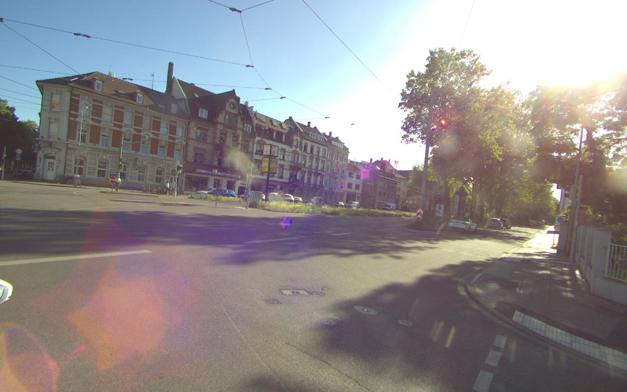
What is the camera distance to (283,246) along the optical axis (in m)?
9.79

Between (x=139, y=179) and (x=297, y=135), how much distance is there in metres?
33.5

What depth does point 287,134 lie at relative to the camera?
70955 millimetres

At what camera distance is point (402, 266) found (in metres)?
8.98

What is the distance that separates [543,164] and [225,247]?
20270 millimetres

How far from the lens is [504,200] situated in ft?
220

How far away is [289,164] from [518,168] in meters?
42.2

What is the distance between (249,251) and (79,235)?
158 inches

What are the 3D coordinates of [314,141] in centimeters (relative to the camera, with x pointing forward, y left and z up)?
(7578, 0, 1439)

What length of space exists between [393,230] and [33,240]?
64.0ft

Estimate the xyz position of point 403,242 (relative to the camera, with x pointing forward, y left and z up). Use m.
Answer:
(15.52, -4.27, -1.74)

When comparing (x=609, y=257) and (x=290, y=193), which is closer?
(x=609, y=257)

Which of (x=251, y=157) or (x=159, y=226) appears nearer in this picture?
(x=159, y=226)

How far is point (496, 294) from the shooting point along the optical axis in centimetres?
663

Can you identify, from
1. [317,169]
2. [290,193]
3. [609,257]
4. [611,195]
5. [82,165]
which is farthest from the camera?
[317,169]

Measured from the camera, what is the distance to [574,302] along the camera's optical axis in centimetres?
655

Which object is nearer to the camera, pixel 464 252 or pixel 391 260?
pixel 391 260

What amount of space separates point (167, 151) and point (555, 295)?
166 feet

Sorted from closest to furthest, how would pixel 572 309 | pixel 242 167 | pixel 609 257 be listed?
pixel 572 309
pixel 609 257
pixel 242 167

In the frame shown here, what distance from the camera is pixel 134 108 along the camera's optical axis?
145 ft

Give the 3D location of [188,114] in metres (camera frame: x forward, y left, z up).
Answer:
(50.43, 19.71, 13.53)

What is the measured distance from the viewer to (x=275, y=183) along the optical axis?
220 feet

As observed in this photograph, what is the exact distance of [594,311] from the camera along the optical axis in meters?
6.14
